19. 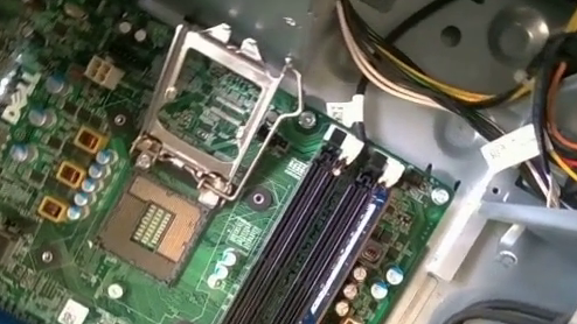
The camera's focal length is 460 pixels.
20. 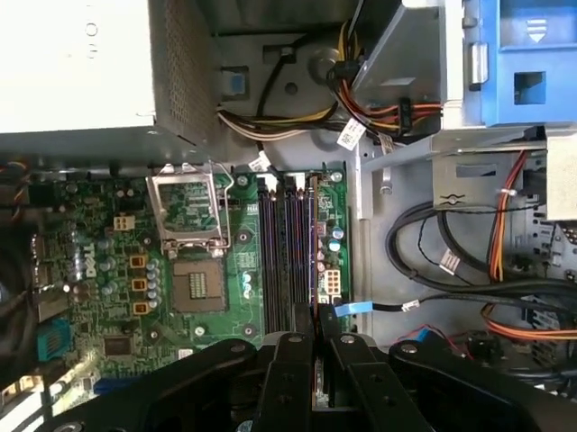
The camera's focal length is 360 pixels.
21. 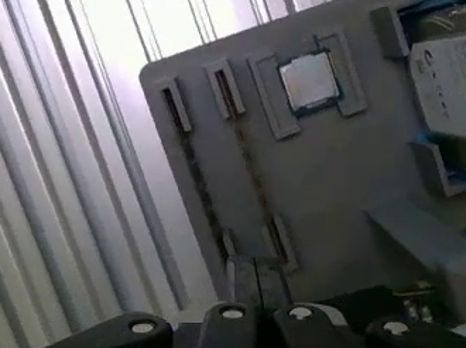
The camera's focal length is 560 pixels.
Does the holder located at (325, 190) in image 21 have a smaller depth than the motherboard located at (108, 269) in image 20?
No
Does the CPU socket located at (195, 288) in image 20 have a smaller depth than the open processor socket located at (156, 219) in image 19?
No
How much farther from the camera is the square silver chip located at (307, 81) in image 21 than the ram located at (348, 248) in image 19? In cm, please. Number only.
16.3
